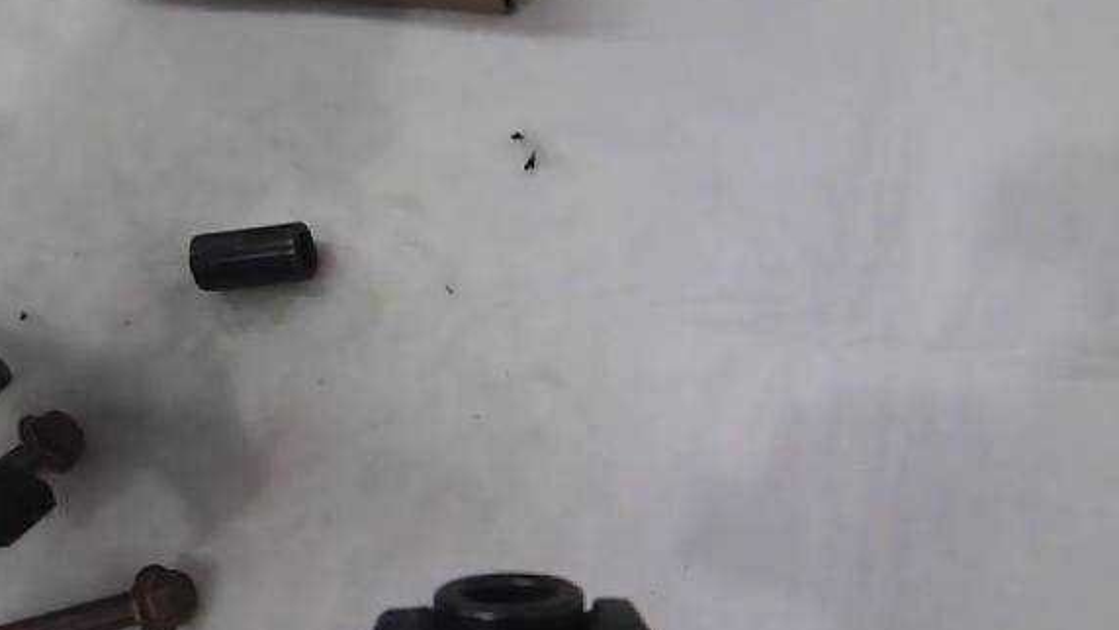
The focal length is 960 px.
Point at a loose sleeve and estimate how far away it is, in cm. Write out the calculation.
Location: (253, 259)
Edge pixels: (191, 265), (315, 250)
Apparent size = √((315 - 191)² + (265 - 250)²) = 125 px
Physical size ≈ 3.5 cm
Distance from the camera = focal length × physical size / apparent size = 960 × 3.5 / 125 = 26.9 cm
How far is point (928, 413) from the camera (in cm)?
23.6
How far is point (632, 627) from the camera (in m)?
0.108
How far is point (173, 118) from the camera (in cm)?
29.7
